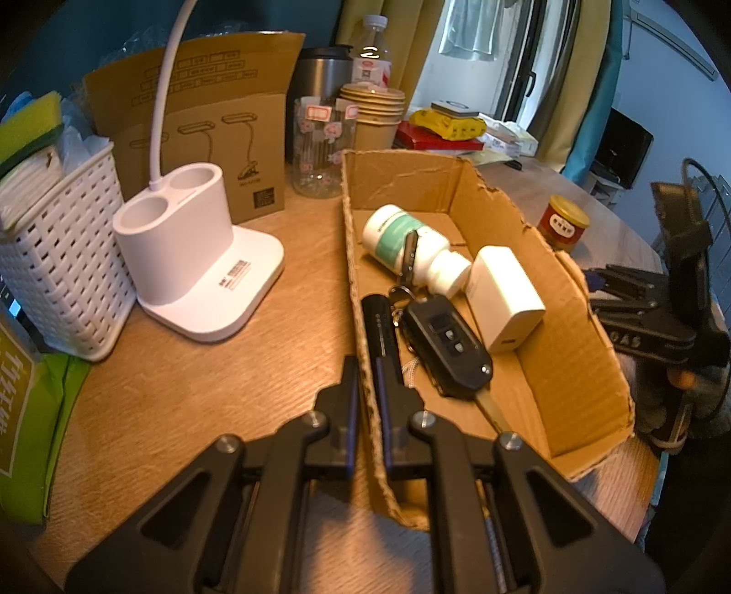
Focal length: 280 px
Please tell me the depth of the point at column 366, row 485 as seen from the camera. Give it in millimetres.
116 millimetres, roughly.

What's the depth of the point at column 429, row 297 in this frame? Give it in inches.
Depth: 6.7 inches.

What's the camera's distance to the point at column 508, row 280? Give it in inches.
That's 6.2 inches.

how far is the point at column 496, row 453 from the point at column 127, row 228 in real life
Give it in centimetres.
Approximately 19.9 centimetres.

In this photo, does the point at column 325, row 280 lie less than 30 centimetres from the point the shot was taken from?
Yep.

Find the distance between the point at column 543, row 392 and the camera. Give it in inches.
It's 5.6 inches away.

